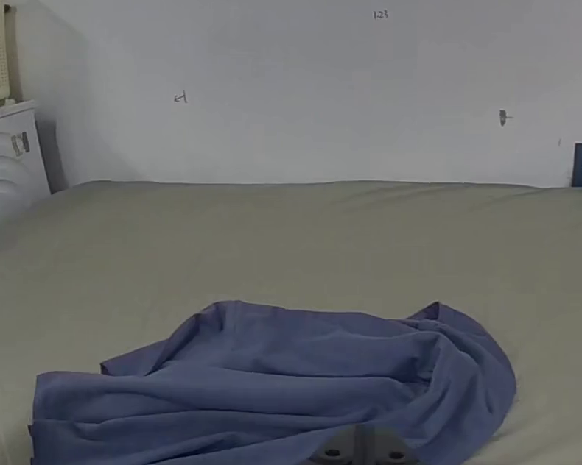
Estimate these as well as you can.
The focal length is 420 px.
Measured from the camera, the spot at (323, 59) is 1.104 metres away.
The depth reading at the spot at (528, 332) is 0.444 metres.
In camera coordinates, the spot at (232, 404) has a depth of 0.376 metres.
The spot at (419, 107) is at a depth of 1.072 metres.
